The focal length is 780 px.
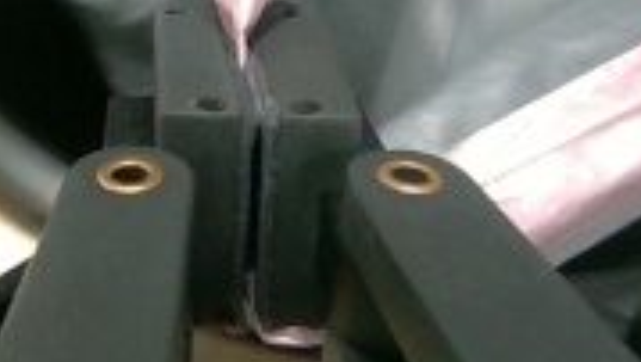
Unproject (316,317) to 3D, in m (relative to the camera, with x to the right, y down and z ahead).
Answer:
(-0.001, 0.016, 0.095)

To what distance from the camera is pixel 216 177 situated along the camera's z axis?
0.088 m

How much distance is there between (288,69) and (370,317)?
0.109 ft

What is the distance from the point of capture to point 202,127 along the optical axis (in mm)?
86

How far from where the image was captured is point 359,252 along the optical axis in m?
0.077

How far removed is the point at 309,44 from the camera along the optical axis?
4.16 inches

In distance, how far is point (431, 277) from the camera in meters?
0.067

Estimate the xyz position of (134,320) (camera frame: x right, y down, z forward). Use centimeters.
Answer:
(-1.4, 1.1, 5.9)

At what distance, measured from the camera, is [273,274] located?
0.093 metres

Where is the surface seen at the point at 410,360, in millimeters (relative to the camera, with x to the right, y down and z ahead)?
(7, 14, 68)

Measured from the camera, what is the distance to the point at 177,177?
0.078 m

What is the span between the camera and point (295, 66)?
0.099m

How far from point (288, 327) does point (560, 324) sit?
40 mm

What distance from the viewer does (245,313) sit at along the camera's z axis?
0.095 meters
